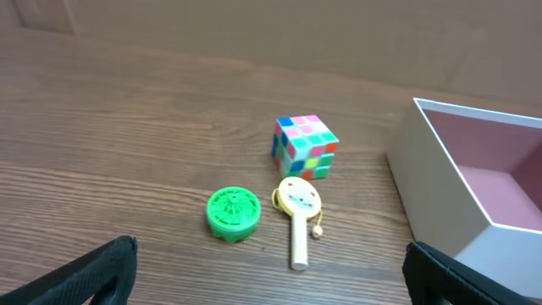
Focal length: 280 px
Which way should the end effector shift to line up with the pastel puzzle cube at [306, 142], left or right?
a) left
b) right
b
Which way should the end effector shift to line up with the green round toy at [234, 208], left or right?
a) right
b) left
b
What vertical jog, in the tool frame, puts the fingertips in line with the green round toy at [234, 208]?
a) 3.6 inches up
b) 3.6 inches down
b
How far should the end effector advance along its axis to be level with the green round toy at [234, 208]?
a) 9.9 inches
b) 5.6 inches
b
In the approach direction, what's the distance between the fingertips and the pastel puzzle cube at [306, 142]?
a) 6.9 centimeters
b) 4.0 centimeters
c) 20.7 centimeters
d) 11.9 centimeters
c
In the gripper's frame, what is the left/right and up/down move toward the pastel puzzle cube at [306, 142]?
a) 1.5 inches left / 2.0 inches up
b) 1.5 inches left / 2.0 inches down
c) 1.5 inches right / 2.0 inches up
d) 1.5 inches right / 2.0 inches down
d
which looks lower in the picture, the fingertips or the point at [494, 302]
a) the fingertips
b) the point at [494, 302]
b
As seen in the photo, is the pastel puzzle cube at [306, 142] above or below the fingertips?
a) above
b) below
a
